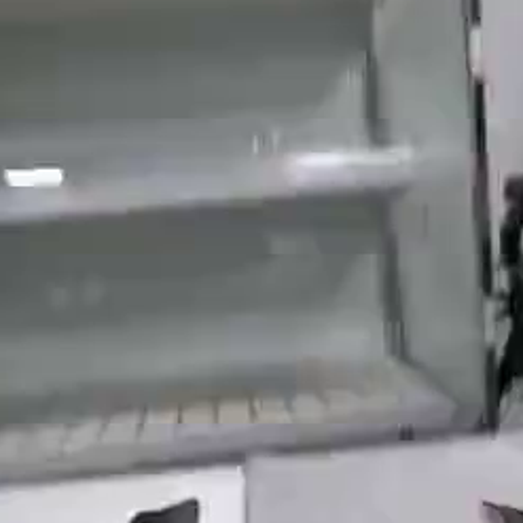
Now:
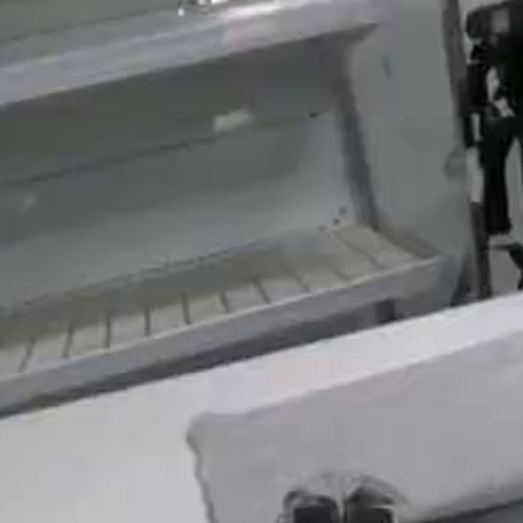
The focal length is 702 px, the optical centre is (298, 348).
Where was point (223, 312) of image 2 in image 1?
[249, 418]
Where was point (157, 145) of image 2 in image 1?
[215, 262]
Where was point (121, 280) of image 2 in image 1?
[163, 378]
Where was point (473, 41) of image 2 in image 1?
[508, 206]
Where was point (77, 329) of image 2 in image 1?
[113, 417]
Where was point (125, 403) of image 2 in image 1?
[145, 483]
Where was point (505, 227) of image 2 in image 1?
out of view
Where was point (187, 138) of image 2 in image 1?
[242, 259]
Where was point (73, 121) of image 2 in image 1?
[144, 233]
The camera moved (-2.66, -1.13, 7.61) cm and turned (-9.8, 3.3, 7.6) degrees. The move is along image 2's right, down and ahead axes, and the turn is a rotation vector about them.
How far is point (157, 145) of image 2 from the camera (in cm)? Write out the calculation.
Same point in image 1: (215, 262)
Lens distortion: small
Corrected for the turn = (215, 262) rotated by (9.8, -3.3, -7.6) degrees = (151, 150)
Parallax in x = 151 - 157 = -6 px, too small to triangulate
Estimated depth ≈ 121.8 cm
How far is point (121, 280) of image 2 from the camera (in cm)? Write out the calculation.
Same point in image 1: (163, 378)
Lens distortion: small
Corrected for the turn = (163, 378) rotated by (9.8, -3.3, -7.6) degrees = (117, 278)
Parallax in x = 117 - 121 = -4 px, too small to triangulate
Estimated depth ≈ 124.4 cm
